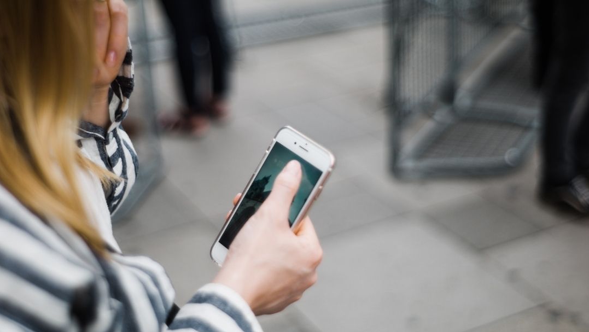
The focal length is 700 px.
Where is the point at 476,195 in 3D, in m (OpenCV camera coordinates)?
(0.95, 0.15, 3.65)

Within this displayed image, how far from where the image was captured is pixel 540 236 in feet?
10.6

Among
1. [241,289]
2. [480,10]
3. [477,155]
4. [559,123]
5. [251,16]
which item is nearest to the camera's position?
[241,289]

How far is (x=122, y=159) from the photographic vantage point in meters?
1.18

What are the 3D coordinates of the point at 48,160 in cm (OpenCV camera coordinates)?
(-28, -1, 80)

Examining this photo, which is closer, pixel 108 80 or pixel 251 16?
pixel 108 80

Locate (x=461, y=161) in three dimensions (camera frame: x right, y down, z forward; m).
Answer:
(0.94, -0.03, 3.92)

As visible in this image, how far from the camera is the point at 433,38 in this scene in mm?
4238

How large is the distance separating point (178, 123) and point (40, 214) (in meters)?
3.92

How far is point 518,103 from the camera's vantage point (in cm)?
471

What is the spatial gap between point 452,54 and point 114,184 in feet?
11.8

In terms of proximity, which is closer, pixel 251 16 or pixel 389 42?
pixel 389 42

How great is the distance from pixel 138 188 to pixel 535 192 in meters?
2.13

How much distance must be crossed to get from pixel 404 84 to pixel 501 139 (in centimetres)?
75

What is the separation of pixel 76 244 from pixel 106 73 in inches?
13.8

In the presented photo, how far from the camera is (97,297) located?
0.76m

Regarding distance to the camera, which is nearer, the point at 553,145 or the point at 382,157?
the point at 553,145

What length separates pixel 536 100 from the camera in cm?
473

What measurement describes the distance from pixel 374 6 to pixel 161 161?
3.66 metres

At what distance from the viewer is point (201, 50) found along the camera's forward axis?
15.2 feet

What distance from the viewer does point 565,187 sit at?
3376 millimetres

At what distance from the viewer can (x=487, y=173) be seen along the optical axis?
3822 millimetres

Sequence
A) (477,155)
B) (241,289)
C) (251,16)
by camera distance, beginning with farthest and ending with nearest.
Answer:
(251,16), (477,155), (241,289)
